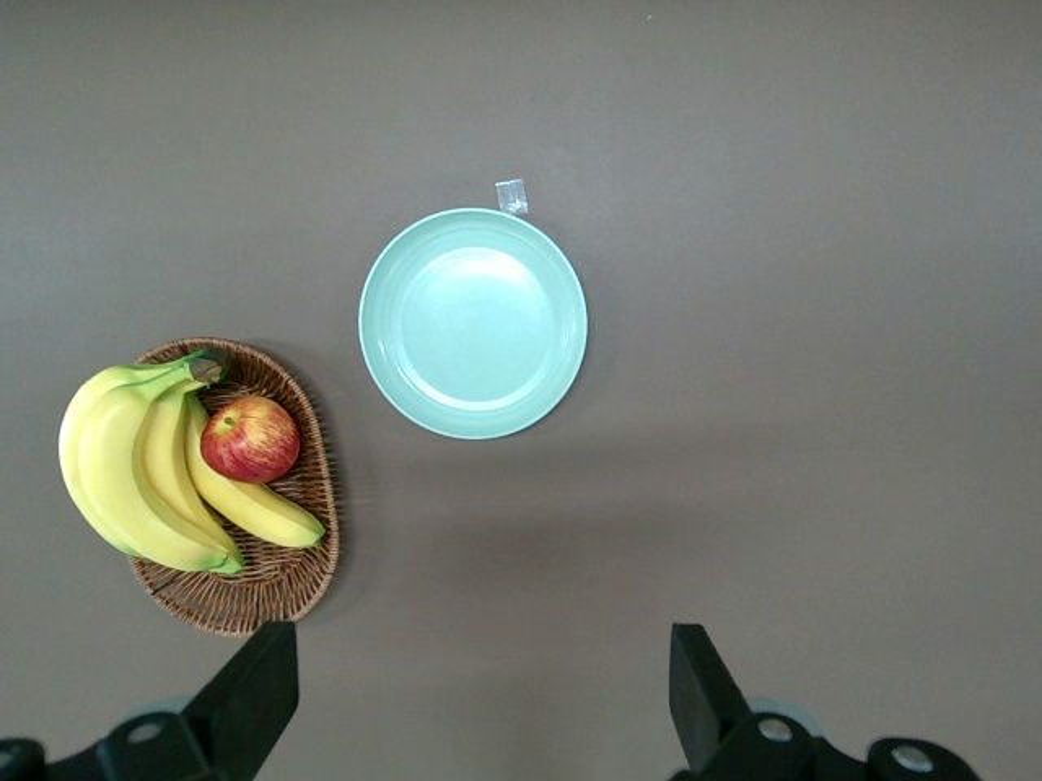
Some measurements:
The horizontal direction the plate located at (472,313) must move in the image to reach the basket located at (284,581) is left.
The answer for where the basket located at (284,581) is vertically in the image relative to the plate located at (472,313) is down.
